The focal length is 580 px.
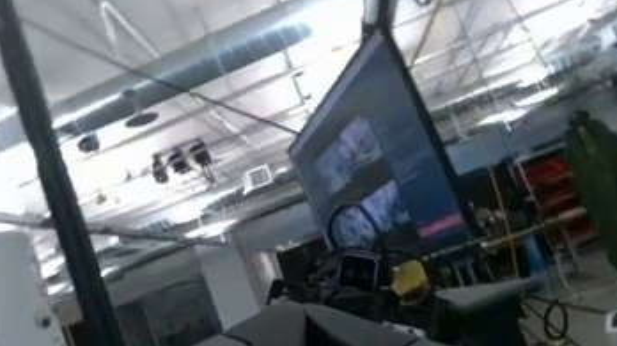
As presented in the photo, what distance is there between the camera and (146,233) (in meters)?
4.978

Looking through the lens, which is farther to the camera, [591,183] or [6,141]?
[6,141]

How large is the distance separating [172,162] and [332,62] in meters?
1.613

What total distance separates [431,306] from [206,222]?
4.565 meters

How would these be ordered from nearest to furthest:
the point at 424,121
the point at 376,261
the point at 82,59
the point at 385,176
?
the point at 376,261, the point at 424,121, the point at 385,176, the point at 82,59

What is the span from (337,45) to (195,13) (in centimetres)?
122.4

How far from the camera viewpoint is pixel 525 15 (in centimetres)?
508.4

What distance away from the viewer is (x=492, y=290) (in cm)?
121.5

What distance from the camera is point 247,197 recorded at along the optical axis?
513.3 centimetres

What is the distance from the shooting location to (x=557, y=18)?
16.867 feet

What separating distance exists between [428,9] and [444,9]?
51.4 centimetres

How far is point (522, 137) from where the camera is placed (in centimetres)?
513.9

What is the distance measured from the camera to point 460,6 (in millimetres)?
5084

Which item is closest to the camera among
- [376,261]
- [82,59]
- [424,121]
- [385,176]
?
[376,261]

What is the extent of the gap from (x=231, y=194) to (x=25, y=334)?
2.051m

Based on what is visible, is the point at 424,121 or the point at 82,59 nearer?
the point at 424,121

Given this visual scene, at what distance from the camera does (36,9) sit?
3223 millimetres

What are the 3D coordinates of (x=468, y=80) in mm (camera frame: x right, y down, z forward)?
(1319, -753, 5077)

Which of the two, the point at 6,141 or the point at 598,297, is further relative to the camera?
the point at 598,297

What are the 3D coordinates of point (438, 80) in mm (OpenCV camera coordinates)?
(1066, -752, 5045)

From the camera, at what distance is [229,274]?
5.018 meters

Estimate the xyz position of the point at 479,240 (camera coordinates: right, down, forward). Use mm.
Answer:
(290, 118, 1015)

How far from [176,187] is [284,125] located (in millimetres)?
1092
